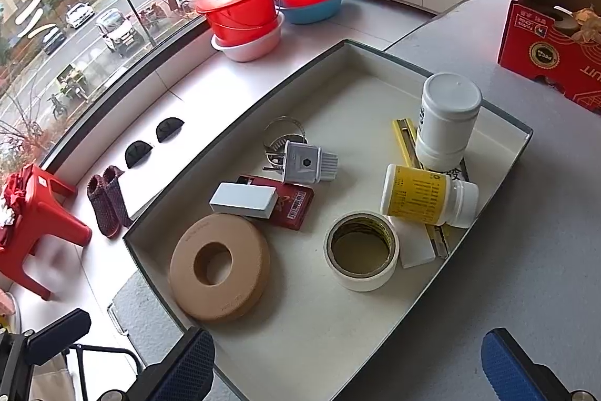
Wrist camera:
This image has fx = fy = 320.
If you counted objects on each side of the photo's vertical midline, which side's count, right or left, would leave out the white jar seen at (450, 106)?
left

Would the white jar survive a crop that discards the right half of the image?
no

